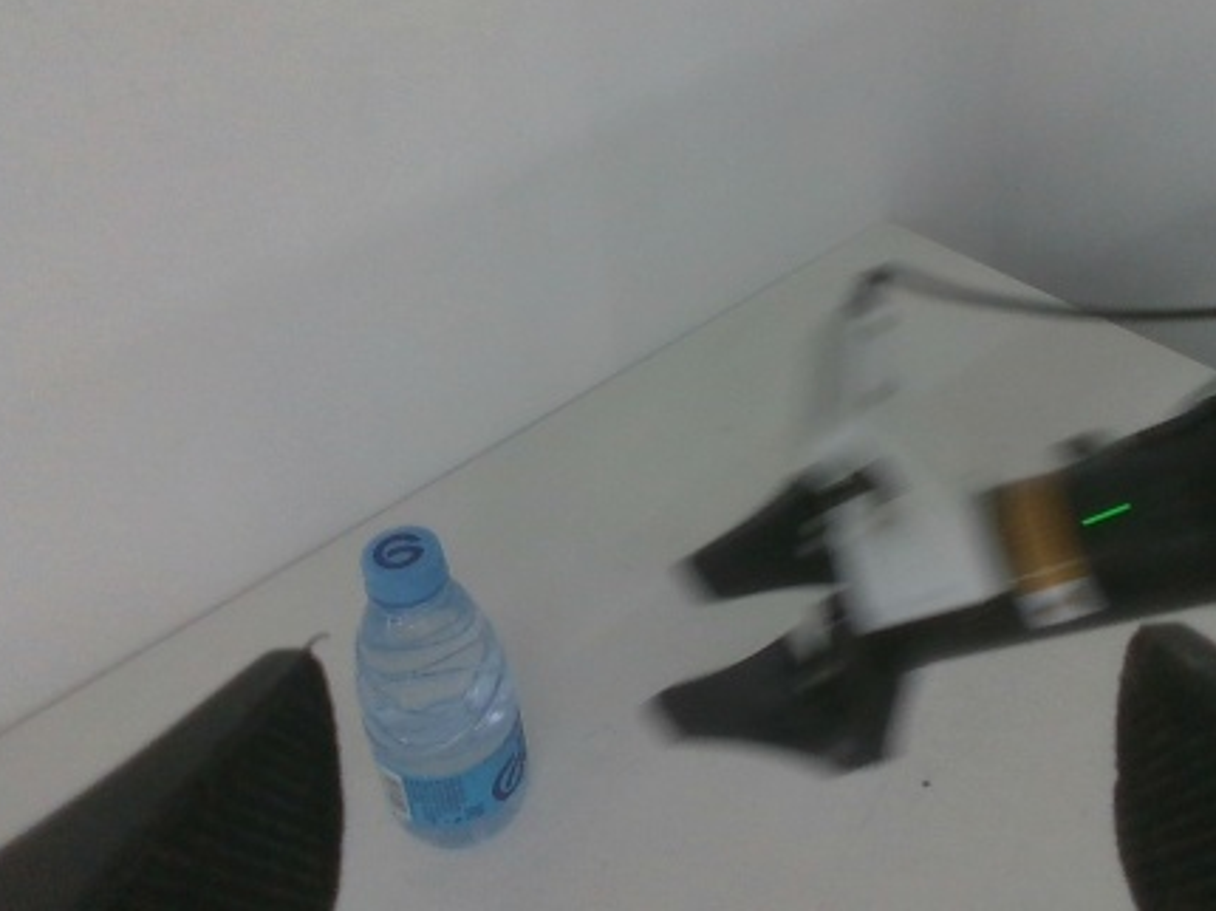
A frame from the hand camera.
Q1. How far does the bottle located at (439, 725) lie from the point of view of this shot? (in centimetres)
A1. 50.4 cm

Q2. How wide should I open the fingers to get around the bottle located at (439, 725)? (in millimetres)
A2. 59 mm

